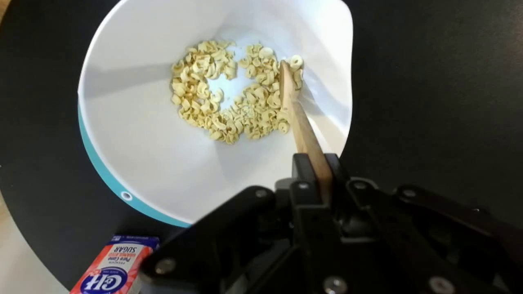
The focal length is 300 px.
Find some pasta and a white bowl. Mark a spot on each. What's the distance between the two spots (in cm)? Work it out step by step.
Pasta: at (255, 116), depth ≈ 46.2 cm
White bowl: at (173, 172), depth ≈ 42.4 cm
Gap in the image plane ≈ 14.1 cm
Depth gap = 46.2 − 42.4 = 3.8 cm
Total distance = √(gap in the image plane² + depth gap²) = √(14.1² + 3.8²) = 14.6 cm
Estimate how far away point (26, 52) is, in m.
0.475
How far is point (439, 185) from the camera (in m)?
0.508
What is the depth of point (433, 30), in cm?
40.4
